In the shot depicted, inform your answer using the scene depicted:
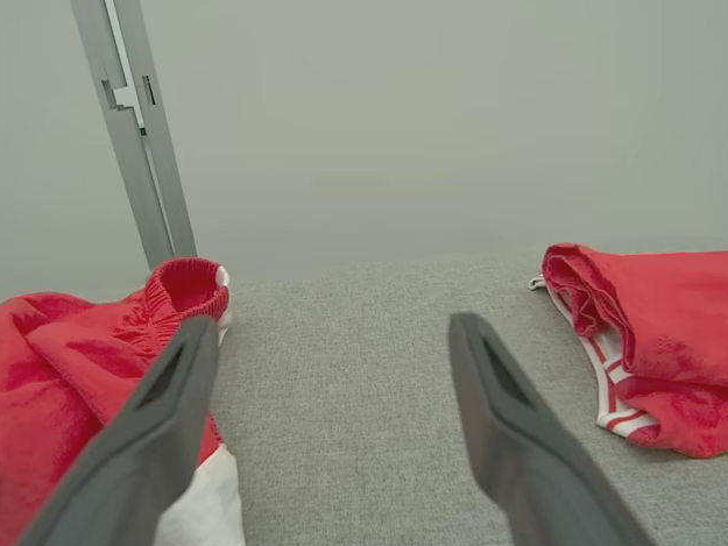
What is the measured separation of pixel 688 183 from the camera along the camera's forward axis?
0.82 m

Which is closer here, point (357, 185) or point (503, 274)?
point (503, 274)

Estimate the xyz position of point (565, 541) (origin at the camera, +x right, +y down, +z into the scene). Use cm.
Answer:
(2.4, 3.2, 6.9)

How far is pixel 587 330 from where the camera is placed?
34.4cm

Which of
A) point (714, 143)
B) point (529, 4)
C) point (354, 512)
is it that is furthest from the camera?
point (714, 143)

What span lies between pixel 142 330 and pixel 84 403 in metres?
0.07

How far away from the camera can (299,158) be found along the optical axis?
2.478 ft

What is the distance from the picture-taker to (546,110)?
75.8 cm

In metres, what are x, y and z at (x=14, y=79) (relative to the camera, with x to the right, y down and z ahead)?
(-0.436, -0.242, 0.683)

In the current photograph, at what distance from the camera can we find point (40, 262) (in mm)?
789

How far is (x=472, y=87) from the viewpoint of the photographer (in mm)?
736

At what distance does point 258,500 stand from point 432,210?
59.6cm

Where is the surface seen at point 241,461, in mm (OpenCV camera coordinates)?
(-60, 92, 275)

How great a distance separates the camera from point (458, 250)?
2.710 feet

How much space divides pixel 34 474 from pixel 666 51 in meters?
0.81

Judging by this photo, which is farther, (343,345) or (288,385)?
(343,345)

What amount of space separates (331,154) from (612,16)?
0.37m

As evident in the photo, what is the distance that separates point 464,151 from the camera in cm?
77.2

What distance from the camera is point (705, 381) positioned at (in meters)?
0.28

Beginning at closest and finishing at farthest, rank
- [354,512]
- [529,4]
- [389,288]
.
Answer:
[354,512]
[389,288]
[529,4]

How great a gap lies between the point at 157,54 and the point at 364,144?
27.8 centimetres

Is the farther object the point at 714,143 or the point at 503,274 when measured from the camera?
the point at 714,143

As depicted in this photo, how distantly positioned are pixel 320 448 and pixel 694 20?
2.374ft
